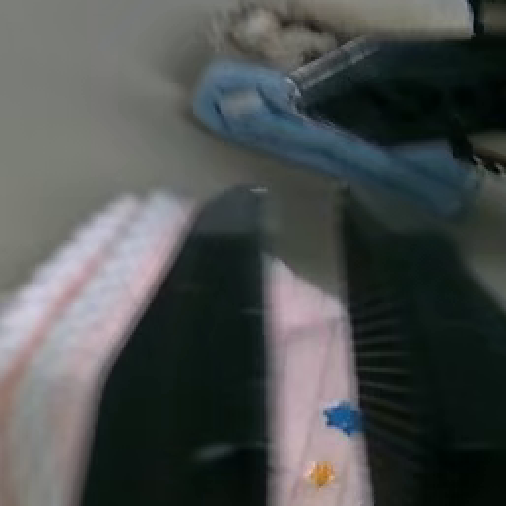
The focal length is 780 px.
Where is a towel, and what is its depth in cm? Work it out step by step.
Location: (245, 101)
Opposite edges: (197, 85), (477, 186)
Size in the image = √((477 − 197)² + (186 − 85)²) = 298 px
True size ≈ 15.4 cm
Distance from the camera = focal length × true size ÷ size in the image = 780 × 15.4 ÷ 298 = 40.3 cm
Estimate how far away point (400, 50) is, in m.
0.218
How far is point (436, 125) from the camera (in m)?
0.227
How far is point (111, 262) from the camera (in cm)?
26.2
